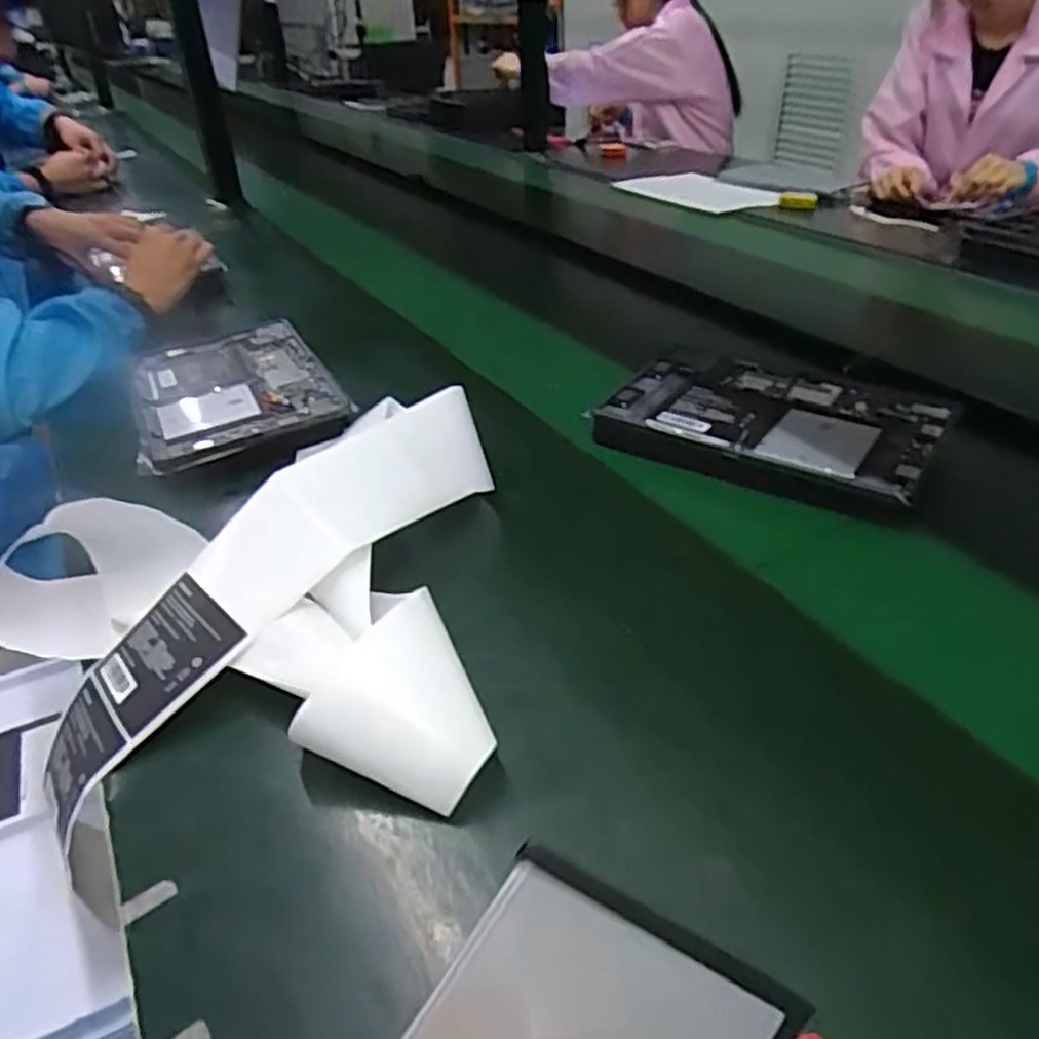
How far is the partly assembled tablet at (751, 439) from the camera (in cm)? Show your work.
Edges: (616, 390), (928, 466)
Real span: about 26.6 cm
Span in pixels = sqrt((928 - 616)^2 + (466 - 390)^2) = 321 px
Focal length: about 760 px
Distance = focal length * real span / span in pixels = 760 * 26.6 / 321 = 63.0 cm
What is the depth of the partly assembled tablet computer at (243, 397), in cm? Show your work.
Edges: (137, 464), (355, 407)
Real span: about 21.5 cm
Span in pixels = sqrt((355 - 137)^2 + (464 - 407)^2) = 225 px
Distance = focal length * real span / span in pixels = 760 * 21.5 / 225 = 72.6 cm
